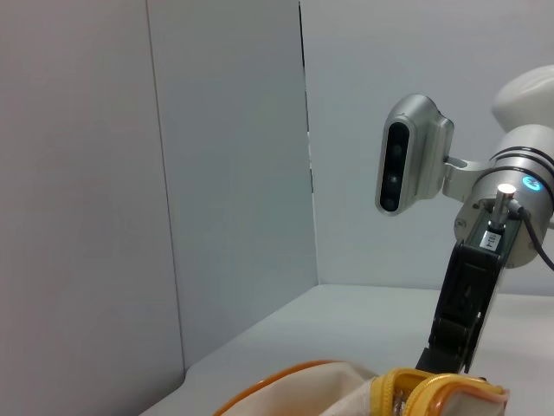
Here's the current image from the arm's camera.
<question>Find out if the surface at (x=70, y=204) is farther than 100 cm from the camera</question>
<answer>No.</answer>
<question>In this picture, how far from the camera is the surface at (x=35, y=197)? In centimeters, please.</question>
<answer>Approximately 46.3 cm.</answer>
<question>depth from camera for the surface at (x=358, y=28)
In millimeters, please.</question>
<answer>Approximately 897 mm.</answer>
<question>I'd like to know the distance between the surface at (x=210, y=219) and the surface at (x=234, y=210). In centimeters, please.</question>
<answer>Approximately 5.9 cm.</answer>
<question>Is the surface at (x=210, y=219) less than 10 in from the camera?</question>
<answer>No.</answer>
